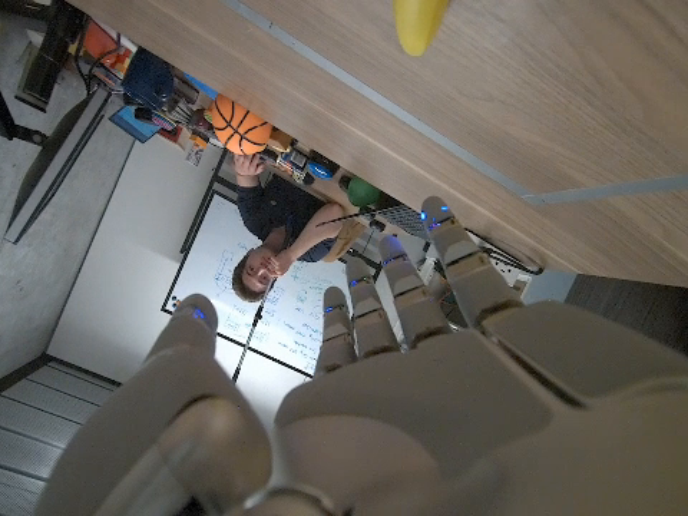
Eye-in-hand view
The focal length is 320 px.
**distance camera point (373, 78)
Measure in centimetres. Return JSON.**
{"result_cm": 31.9}

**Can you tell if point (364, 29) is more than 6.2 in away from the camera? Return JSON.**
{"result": true}

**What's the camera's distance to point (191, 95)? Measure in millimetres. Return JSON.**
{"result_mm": 782}

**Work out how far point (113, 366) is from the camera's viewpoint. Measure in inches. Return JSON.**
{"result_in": 80.9}

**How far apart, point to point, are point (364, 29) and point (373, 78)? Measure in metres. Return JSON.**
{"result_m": 0.054}

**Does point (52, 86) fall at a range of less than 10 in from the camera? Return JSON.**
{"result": false}

